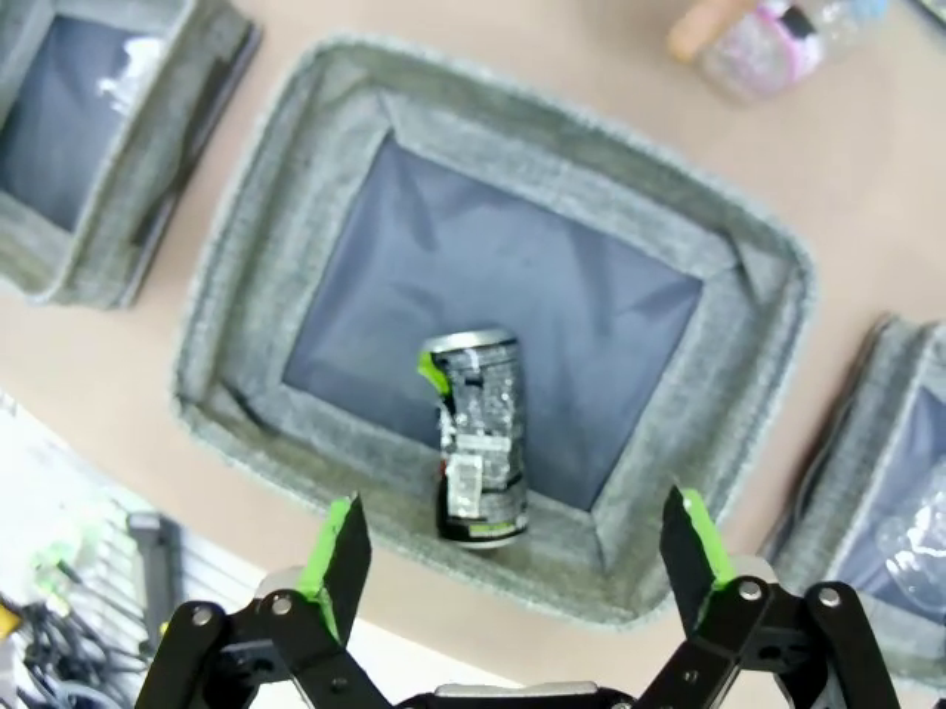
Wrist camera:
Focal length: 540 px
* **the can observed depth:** 10.7 in
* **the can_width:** 1.7 in
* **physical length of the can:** 4.4 in
